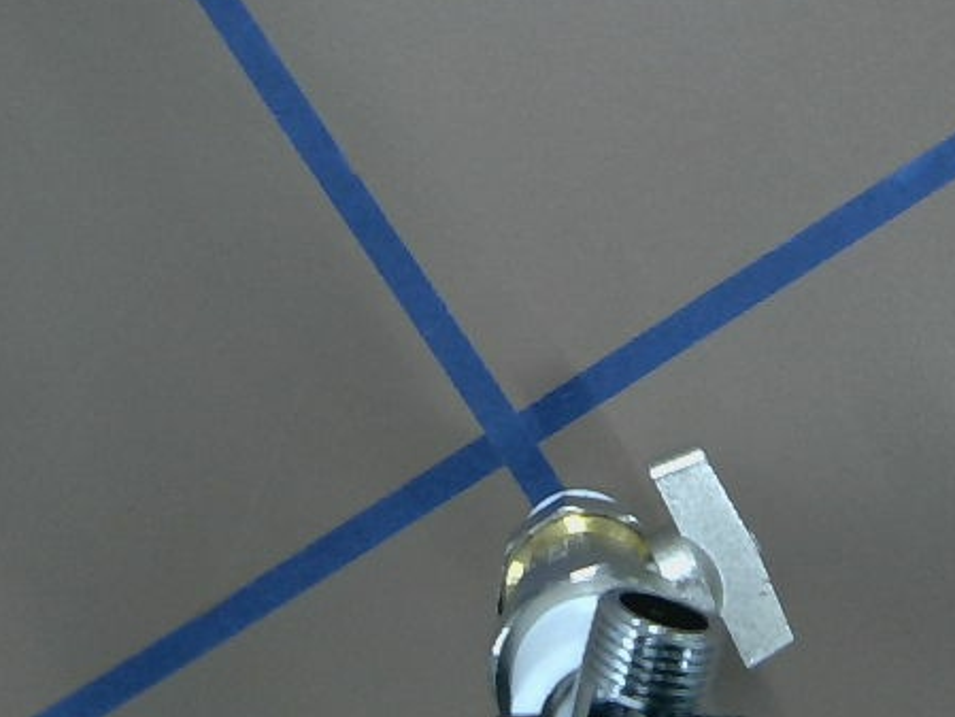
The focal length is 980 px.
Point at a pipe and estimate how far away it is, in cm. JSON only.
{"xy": [662, 654], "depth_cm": 14.6}
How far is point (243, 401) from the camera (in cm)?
26.5
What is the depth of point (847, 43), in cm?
25.5
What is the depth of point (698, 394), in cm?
25.9
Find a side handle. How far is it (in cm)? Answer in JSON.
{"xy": [726, 590], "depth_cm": 20.7}
